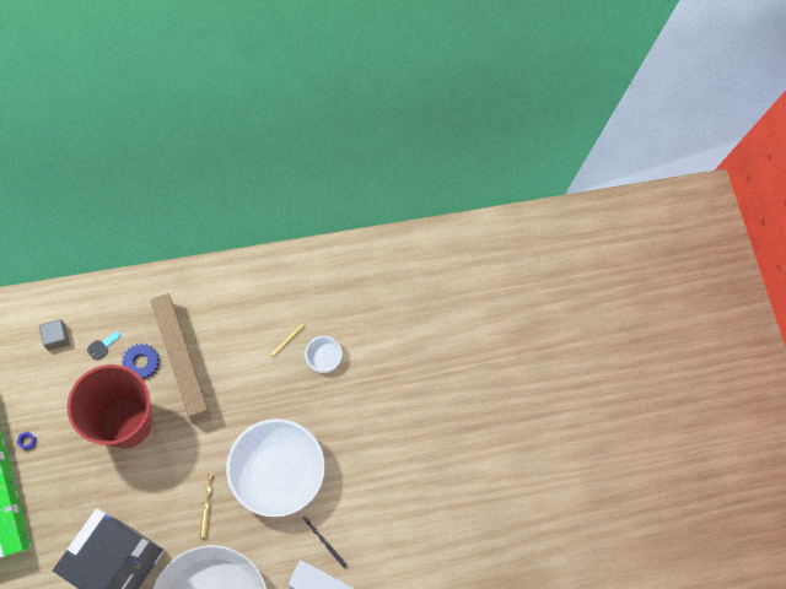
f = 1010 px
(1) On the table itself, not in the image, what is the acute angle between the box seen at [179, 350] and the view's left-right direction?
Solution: 69°
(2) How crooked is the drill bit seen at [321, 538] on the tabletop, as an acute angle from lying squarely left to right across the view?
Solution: 48°
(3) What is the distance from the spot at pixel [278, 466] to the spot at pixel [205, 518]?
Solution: 8.8 cm
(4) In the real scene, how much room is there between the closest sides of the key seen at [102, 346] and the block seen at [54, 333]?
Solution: 1.9 cm
